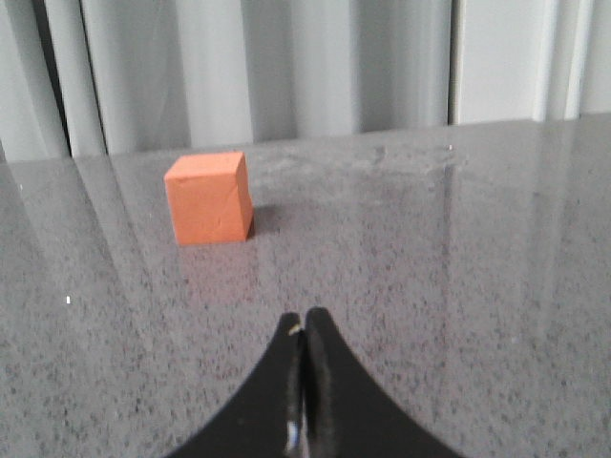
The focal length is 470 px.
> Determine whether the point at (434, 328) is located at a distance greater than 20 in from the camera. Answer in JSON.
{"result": false}
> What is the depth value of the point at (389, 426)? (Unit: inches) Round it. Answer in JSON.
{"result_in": 3}
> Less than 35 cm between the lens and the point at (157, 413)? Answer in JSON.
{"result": true}
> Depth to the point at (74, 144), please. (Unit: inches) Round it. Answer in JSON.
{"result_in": 28}
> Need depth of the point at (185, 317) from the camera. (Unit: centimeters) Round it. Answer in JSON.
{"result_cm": 30}
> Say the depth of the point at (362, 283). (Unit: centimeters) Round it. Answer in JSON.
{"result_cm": 32}
